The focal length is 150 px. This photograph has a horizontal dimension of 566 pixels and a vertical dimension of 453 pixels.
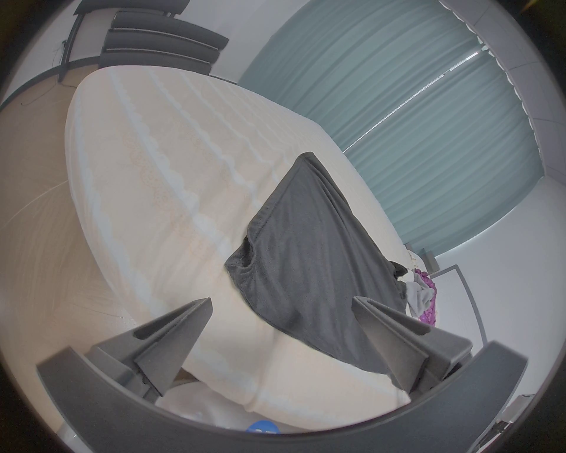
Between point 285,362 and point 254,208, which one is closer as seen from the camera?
point 285,362

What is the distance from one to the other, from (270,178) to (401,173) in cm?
169.5

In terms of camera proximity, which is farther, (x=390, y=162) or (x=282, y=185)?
(x=390, y=162)

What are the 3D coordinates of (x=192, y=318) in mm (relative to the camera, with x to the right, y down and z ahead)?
(-50, 51, 69)

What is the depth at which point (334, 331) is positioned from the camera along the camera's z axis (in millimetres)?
166

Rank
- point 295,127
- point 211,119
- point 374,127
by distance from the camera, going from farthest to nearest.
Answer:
point 374,127 > point 295,127 > point 211,119

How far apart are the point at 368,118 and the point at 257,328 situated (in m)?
1.81

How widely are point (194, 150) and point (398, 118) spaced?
1782 millimetres

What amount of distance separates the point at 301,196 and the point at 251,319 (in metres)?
0.20

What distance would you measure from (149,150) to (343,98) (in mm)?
1804

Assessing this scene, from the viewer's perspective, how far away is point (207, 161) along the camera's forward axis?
0.537 feet

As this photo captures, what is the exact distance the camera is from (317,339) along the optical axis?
0.14m

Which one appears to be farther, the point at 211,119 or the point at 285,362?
the point at 211,119

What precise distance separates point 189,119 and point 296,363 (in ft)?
1.10

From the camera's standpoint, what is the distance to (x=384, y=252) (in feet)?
1.68

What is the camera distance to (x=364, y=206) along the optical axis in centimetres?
61.3

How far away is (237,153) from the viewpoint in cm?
20.9

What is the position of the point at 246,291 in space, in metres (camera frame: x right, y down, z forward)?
(-0.032, 0.055, 0.123)

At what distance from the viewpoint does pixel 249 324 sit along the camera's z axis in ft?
0.37

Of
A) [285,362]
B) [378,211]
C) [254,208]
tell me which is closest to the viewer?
[285,362]

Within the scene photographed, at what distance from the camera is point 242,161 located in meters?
0.21

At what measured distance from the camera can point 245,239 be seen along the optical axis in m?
0.15

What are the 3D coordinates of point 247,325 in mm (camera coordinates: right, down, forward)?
(-30, 82, 113)
